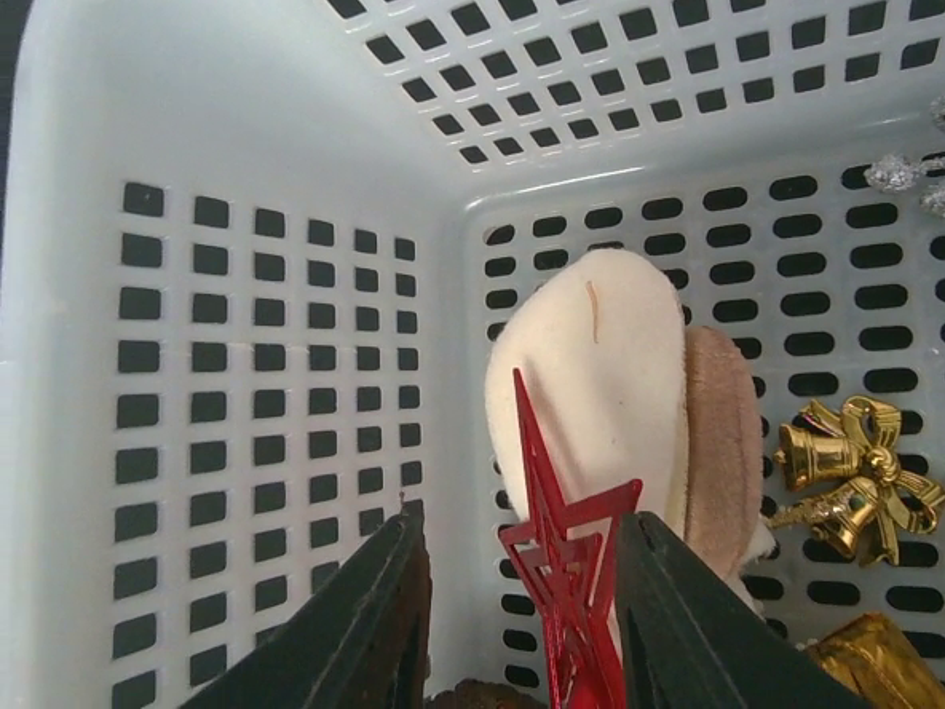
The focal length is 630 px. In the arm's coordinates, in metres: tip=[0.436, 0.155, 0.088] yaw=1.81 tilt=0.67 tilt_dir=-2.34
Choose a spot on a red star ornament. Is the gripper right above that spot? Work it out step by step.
Red star ornament: at (575, 598)
Where the gripper would land: (577, 513)
Error right in the picture: about 0.000 m
Error up in the picture: about -0.014 m
Picture right, in the arm's axes = (cos(yaw), sin(yaw)) = (cos(1.81), sin(1.81)) = (-0.237, 0.972)
Picture up, in the arm's axes = (-sin(yaw), cos(yaw)) = (-0.972, -0.237)
Move = error right * picture right + error up * picture up = 0.000 * (-0.237, 0.972) + (-0.014) * (-0.972, -0.237) = (0.014, 0.003) m
New position = tip + move = (0.436, 0.155) + (0.014, 0.003) = (0.450, 0.158) m
Length of the move = sqrt(0.014^2 + 0.003^2) = 0.014 m
Lined up (within 0.02 m)? 0.014 < 0.02, so yes
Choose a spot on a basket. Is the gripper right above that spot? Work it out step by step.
Basket: at (208, 184)
Where the gripper would land: (577, 513)
Error right in the picture: about -0.073 m
Error up in the picture: about 0.068 m
Picture right, in the arm's axes = (cos(yaw), sin(yaw)) = (cos(1.81), sin(1.81)) = (-0.237, 0.972)
Picture up, in the arm's axes = (-sin(yaw), cos(yaw)) = (-0.972, -0.237)
Move = error right * picture right + error up * picture up = -0.073 * (-0.237, 0.972) + 0.068 * (-0.972, -0.237) = (-0.049, -0.087) m
New position = tip + move = (0.436, 0.155) + (-0.049, -0.087) = (0.387, 0.068) m
Length of the move = sqrt((-0.049)^2 + (-0.087)^2) = 0.100 m
Lined up (within 0.02 m)? 0.100 >= 0.02, so no
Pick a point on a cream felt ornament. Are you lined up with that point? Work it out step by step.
Cream felt ornament: at (601, 358)
Where the gripper would land: (577, 513)
Error right in the picture: about 0.005 m
Error up in the picture: about 0.031 m
Picture right, in the arm's axes = (cos(yaw), sin(yaw)) = (cos(1.81), sin(1.81)) = (-0.237, 0.972)
Picture up, in the arm's axes = (-sin(yaw), cos(yaw)) = (-0.972, -0.237)
Move = error right * picture right + error up * picture up = 0.005 * (-0.237, 0.972) + 0.031 * (-0.972, -0.237) = (-0.031, -0.002) m
New position = tip + move = (0.436, 0.155) + (-0.031, -0.002) = (0.405, 0.153) m
Length of the move = sqrt((-0.031)^2 + (-0.002)^2) = 0.031 m
Lined up (within 0.02 m)? 0.031 >= 0.02, so no
